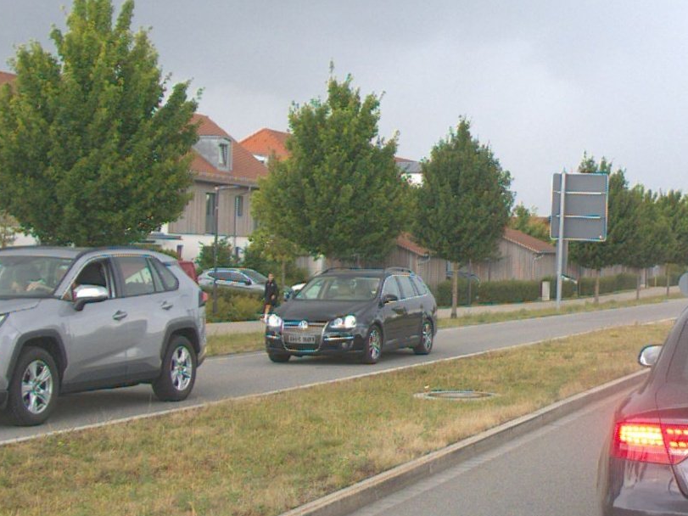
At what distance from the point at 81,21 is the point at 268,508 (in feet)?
69.4

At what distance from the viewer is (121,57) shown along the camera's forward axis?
1101 inches

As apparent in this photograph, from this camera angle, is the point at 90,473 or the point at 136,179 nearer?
the point at 90,473

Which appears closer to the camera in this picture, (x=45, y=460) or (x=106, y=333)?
(x=45, y=460)

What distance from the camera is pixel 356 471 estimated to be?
960 cm

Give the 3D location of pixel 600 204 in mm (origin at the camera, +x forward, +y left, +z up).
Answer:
(59652, -11283, 2217)

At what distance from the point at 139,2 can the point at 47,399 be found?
16.4 metres

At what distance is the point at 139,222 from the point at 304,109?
500 inches

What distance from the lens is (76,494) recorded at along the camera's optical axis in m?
9.04

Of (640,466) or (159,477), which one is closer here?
(640,466)

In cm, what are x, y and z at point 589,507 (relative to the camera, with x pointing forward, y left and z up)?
(881, -159, -155)

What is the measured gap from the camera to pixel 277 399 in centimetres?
1471

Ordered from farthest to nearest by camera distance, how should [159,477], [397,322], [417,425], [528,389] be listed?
[397,322] → [528,389] → [417,425] → [159,477]

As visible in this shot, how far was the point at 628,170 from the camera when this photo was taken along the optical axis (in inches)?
2844

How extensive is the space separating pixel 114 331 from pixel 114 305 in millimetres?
376

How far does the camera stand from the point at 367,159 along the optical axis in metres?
38.2

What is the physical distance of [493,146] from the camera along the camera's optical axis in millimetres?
50815

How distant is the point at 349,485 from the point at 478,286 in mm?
62375

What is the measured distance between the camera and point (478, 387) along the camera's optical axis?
16814 mm

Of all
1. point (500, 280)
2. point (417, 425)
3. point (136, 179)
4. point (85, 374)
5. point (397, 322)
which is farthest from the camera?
point (500, 280)

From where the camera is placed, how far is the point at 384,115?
3961 centimetres

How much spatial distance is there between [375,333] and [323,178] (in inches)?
655

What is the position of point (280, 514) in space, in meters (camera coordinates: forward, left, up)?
(8.21, 0.37, -1.45)
